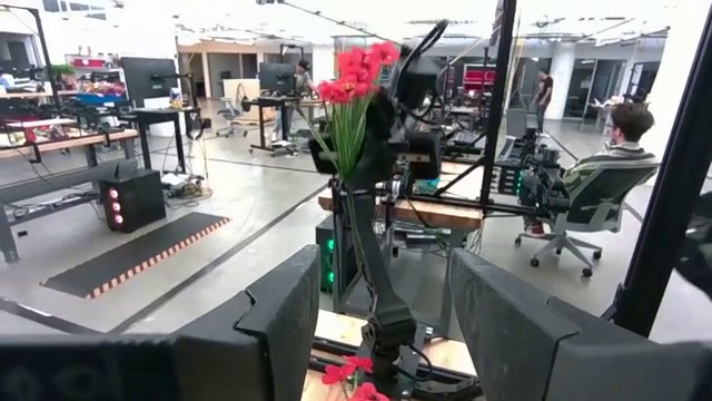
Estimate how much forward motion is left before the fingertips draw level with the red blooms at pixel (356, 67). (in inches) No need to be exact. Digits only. 13
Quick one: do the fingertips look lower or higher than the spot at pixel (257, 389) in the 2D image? higher
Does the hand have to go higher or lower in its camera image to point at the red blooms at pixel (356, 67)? up
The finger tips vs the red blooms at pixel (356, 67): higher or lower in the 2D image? lower
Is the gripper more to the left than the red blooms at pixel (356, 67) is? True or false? false
